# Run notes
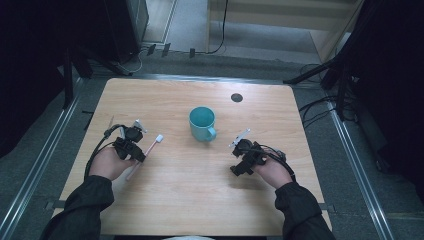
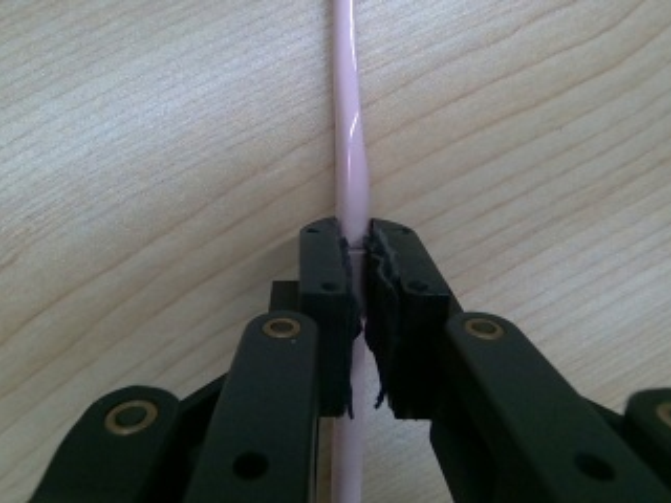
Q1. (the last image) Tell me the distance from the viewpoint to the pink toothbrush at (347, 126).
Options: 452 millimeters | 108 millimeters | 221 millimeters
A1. 108 millimeters

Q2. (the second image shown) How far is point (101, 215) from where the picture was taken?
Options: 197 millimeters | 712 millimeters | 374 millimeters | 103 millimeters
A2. 103 millimeters

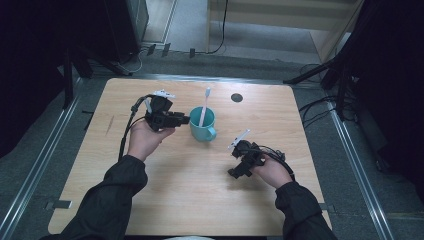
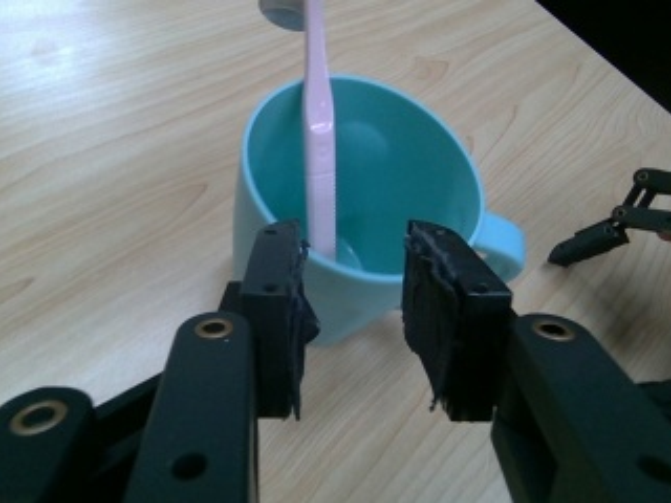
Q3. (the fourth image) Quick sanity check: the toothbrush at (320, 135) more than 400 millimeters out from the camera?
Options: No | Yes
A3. No

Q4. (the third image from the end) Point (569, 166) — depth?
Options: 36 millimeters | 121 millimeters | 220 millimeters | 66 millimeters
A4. 121 millimeters

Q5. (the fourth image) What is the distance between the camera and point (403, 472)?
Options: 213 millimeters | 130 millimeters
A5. 213 millimeters

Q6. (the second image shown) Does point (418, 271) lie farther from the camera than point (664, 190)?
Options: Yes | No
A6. No

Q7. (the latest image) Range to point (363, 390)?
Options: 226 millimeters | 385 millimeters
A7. 226 millimeters

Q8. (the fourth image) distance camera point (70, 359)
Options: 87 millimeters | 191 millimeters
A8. 191 millimeters

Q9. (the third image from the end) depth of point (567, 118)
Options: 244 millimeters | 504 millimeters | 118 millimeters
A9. 118 millimeters

